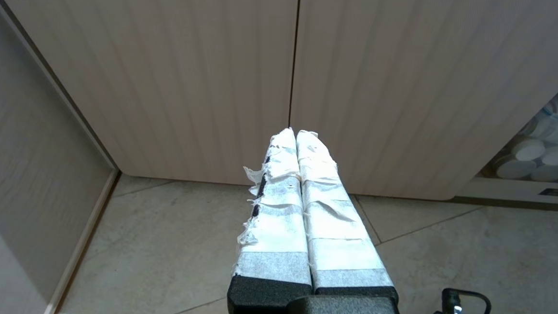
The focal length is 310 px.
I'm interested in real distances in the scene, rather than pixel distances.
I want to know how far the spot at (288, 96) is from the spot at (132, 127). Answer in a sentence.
It's about 33.7 cm.

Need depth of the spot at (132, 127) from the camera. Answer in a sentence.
I'd estimate 64.7 cm.

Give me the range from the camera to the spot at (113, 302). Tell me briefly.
Looks like 67.3 cm.

